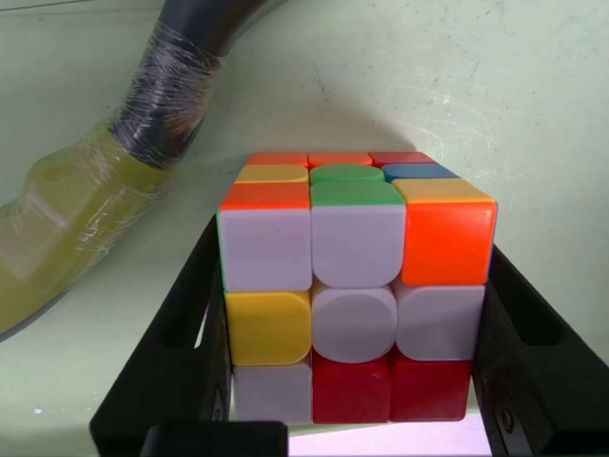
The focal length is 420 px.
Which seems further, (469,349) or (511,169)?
(511,169)

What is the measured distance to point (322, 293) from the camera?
96mm

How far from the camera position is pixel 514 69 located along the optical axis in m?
0.129

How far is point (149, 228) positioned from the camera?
14.0cm

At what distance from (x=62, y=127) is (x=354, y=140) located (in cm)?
8.9

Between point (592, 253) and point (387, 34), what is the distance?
108 mm

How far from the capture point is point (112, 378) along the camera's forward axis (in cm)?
16.0

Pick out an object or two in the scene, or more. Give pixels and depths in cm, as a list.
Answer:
- multicoloured plastic puzzle cube (354, 288): 9.5 cm

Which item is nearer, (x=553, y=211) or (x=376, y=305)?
(x=376, y=305)

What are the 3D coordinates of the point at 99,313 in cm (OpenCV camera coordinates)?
(-7.3, 3.1, 15.0)

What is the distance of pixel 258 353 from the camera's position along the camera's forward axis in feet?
0.332

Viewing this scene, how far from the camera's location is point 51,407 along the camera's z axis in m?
0.164

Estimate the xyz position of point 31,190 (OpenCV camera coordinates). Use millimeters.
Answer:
(-69, -10, 106)

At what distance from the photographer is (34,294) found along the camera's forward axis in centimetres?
11.6

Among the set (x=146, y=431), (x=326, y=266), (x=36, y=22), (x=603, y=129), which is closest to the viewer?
(x=146, y=431)

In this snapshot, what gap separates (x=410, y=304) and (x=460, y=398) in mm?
31

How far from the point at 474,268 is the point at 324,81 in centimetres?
7.1

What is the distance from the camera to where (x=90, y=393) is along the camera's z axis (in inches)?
6.39
